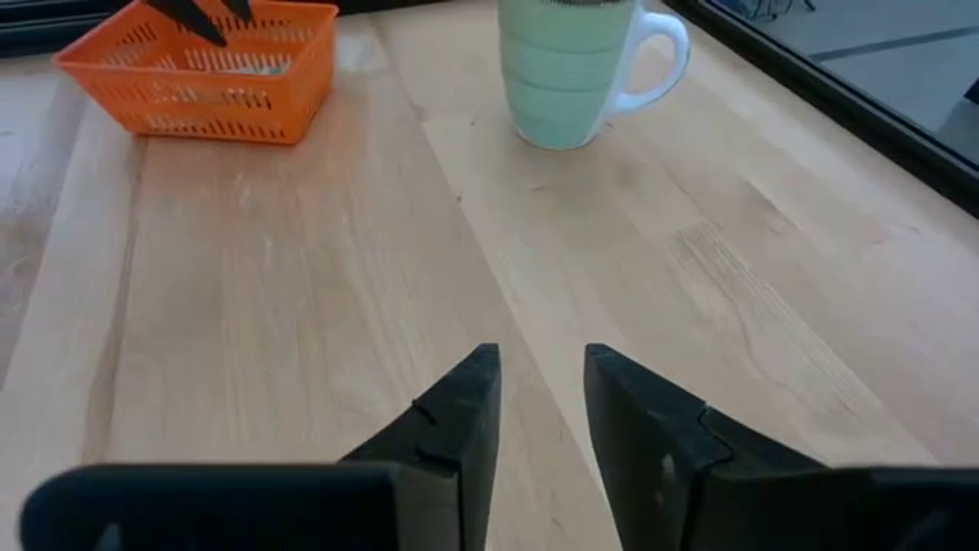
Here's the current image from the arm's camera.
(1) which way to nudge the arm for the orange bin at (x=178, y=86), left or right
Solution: Relative to my fingers, the orange bin at (x=178, y=86) is on my left.
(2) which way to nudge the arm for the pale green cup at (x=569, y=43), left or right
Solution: Relative to my fingers, the pale green cup at (x=569, y=43) is on my right.
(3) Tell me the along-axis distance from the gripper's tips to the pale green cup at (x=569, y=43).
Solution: Only counting the approach direction, the pale green cup at (x=569, y=43) is forward of the fingertip plane by 20.8 centimetres.
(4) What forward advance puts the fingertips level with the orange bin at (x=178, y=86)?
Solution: The forward distance from the fingertips along the gripper's pointing direction to the orange bin at (x=178, y=86) is 23.4 centimetres.
